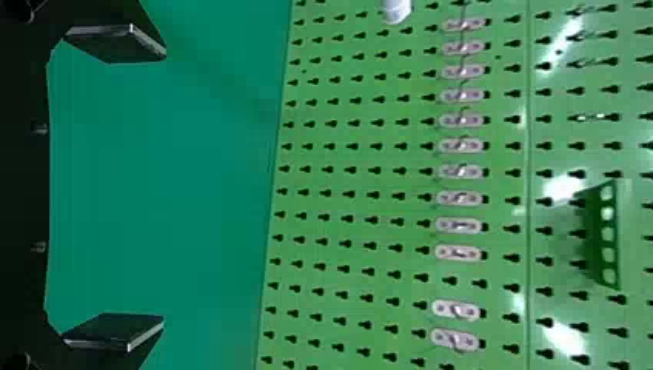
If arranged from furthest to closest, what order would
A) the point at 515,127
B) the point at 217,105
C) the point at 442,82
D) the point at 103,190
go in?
1. the point at 442,82
2. the point at 515,127
3. the point at 217,105
4. the point at 103,190

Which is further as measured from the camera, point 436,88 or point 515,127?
point 436,88

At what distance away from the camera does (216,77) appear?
558 mm

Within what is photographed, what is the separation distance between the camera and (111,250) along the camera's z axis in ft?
1.306

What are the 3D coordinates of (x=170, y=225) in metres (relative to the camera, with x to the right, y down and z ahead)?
(-0.228, 0.055, 0.479)

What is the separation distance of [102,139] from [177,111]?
0.406ft

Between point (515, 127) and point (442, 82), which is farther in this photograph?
point (442, 82)

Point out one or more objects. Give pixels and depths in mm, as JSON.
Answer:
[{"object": "table", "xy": [170, 193], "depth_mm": 478}, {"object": "pegboard", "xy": [504, 278], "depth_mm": 573}]

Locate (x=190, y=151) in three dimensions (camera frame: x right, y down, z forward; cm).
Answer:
(-21.3, -5.6, 51.3)

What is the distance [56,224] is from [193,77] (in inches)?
10.97

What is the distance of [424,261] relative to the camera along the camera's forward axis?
2.027ft

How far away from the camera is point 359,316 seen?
0.640 metres

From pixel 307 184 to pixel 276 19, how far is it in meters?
0.371

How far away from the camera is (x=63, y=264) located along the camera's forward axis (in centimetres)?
34.7

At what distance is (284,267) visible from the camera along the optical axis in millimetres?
703

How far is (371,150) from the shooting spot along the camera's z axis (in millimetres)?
680

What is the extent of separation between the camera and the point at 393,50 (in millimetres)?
697

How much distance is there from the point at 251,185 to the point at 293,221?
0.118 meters
